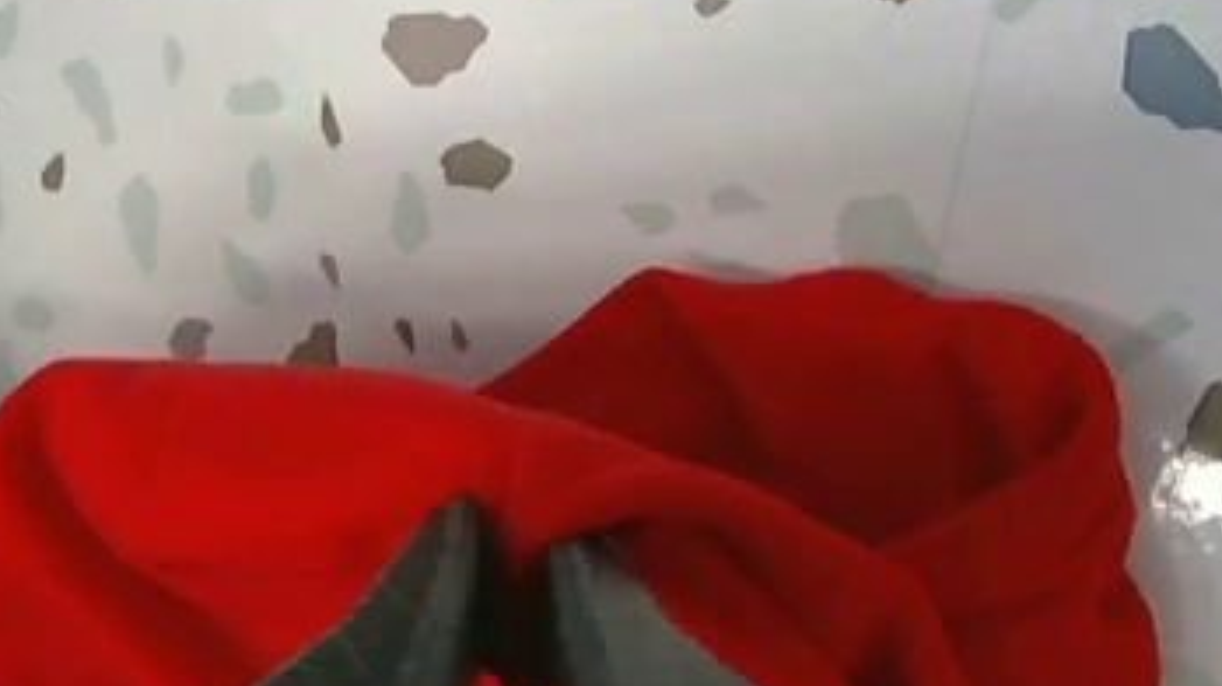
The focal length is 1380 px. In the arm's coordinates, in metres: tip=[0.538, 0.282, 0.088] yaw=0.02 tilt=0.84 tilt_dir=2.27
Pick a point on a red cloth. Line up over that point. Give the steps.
Red cloth: pixel (856, 470)
Spot straight below the gripper: (736, 406)
Gap right in the image ≈ 0.017 m
Gap up in the image ≈ -0.007 m
Image right, in the arm's axes = (cos(yaw), sin(yaw)) = (cos(0.02), sin(0.02)) = (1.000, 0.020)
Image up, in the arm's axes = (-sin(yaw), cos(yaw)) = (-0.020, 1.000)
Move = gap right × image right + gap up × image up = 0.017 × (1.000, 0.020) + (-0.007) × (-0.020, 1.000) = (0.017, -0.007) m
New position = tip + move = (0.538, 0.282) + (0.017, -0.007) = (0.555, 0.275) m
Distance to move = √(0.017² + (-0.007)²) = 0.018 m
Lined up before the move (within 0.02 m)? 0.018 < 0.02, so yes
